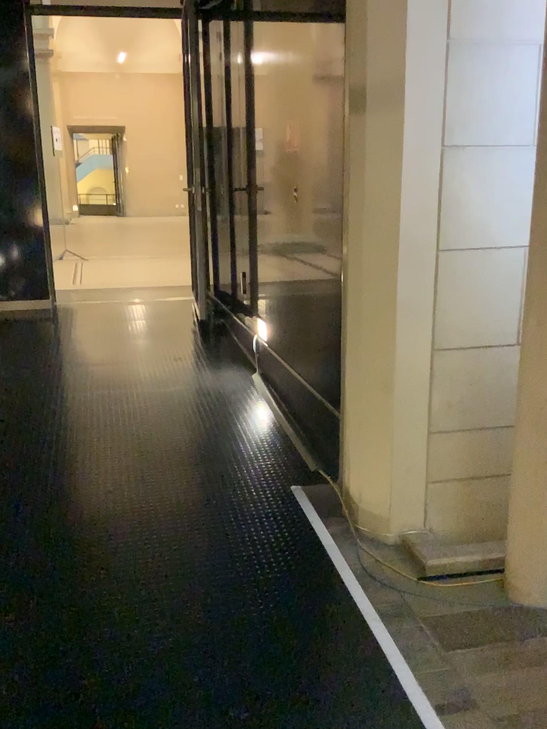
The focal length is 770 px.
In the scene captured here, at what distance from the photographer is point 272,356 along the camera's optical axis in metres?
4.82

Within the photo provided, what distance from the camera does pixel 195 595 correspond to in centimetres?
271

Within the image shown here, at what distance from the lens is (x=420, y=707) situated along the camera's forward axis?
2.19 m

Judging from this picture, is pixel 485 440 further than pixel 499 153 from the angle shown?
Yes

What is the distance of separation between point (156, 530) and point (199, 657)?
0.82 m

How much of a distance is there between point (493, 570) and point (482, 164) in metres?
1.61

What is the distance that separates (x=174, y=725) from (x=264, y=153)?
300 centimetres

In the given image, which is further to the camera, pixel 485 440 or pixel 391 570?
pixel 485 440

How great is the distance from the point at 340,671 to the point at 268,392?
2498 millimetres

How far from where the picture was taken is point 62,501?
337 centimetres

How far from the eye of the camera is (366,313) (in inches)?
123

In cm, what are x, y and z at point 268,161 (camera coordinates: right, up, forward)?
(-3, 110, 420)

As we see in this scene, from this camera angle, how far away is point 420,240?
9.98 feet

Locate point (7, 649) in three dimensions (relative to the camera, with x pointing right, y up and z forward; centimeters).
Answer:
(-84, -90, 241)

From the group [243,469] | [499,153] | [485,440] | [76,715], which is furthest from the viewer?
[243,469]

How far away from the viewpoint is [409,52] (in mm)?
2856

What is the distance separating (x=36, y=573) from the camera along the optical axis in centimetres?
283

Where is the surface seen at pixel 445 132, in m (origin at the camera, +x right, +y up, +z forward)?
(0.66, 0.89, 2.96)

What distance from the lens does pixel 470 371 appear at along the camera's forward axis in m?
3.23

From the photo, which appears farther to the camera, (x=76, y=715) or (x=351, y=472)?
(x=351, y=472)

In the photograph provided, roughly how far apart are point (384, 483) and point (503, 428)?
580 mm

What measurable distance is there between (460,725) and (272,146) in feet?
9.87

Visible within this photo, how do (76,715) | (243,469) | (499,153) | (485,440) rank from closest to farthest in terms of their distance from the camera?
(76,715) → (499,153) → (485,440) → (243,469)
